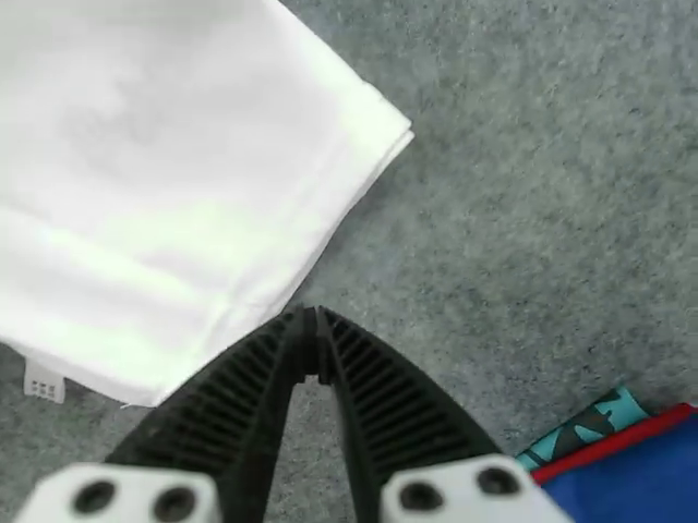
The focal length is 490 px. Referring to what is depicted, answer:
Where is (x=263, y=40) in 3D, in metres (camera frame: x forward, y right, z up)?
(0.158, -0.025, 0.069)

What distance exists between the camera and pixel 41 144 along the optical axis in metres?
0.16

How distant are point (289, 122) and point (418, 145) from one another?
0.05 m

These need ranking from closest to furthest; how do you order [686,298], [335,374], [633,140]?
[335,374] < [633,140] < [686,298]

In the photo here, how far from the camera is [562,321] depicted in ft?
0.67

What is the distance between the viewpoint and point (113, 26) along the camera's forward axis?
6.11 inches

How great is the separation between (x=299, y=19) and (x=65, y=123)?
3.26 inches

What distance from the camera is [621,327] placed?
207mm

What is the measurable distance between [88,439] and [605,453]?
0.669 feet

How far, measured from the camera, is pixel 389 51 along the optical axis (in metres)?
0.17

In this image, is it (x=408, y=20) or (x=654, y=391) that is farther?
(x=654, y=391)

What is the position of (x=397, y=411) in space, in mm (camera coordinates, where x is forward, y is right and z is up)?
(94, 10, -29)

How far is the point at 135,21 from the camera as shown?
0.15 metres

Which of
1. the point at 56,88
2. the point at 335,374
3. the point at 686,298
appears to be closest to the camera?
the point at 335,374

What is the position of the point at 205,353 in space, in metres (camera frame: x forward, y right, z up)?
(0.176, -0.049, -0.035)

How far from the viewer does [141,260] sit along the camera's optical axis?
0.17 metres

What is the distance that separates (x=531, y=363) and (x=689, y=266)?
75 mm

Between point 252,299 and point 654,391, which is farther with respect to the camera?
point 654,391

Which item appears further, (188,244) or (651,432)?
(651,432)

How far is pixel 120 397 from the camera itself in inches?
6.80

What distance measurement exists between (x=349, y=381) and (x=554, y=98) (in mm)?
134

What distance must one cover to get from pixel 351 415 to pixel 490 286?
4.65 inches

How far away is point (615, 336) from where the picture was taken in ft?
0.68
